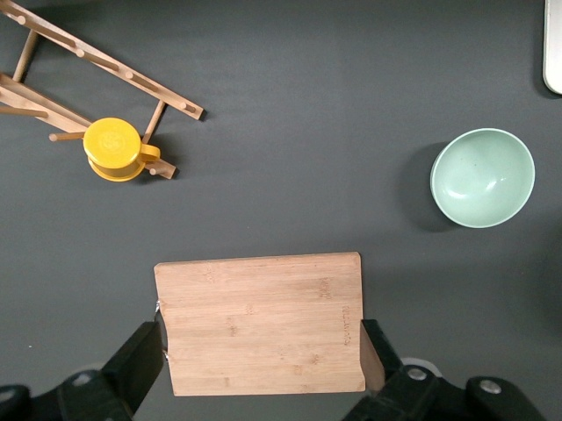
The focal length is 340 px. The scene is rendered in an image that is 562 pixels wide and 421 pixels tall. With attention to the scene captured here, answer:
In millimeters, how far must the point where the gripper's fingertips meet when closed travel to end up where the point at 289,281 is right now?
378

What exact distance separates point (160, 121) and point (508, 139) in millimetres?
499

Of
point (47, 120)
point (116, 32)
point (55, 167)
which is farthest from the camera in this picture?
point (55, 167)

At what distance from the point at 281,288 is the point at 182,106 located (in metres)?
0.308

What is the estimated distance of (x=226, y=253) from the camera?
552 millimetres

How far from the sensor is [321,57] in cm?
49.4

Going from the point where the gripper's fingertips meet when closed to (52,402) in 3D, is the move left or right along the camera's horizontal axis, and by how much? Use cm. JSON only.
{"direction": "left", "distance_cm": 5.9}

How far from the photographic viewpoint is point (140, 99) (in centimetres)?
51.9

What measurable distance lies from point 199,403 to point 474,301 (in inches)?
19.67

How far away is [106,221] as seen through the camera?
0.557 metres

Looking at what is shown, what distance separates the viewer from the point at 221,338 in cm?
56.4

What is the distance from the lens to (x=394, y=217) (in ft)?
1.726

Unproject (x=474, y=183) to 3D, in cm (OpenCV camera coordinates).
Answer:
(28.3, -4.5, 50.0)

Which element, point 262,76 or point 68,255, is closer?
point 262,76

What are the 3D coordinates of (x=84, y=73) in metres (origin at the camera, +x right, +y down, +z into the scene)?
(-0.305, -0.217, 0.518)

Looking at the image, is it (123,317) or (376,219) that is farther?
(123,317)

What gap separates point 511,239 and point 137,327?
2.059 feet

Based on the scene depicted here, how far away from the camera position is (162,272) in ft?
1.808

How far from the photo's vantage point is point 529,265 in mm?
525

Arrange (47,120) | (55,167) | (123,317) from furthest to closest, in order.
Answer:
(123,317)
(55,167)
(47,120)

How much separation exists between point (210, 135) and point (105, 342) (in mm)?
407

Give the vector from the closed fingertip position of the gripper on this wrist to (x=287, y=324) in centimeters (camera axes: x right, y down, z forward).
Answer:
(1.7, 11.6, 38.7)

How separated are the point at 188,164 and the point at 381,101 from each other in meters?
0.308

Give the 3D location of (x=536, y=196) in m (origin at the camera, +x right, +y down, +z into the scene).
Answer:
(0.381, -0.028, 0.507)

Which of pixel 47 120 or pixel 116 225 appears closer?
pixel 47 120

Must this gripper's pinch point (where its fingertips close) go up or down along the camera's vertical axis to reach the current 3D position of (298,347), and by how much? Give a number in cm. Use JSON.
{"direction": "down", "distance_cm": 15.8}

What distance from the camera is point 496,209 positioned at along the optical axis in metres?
0.480
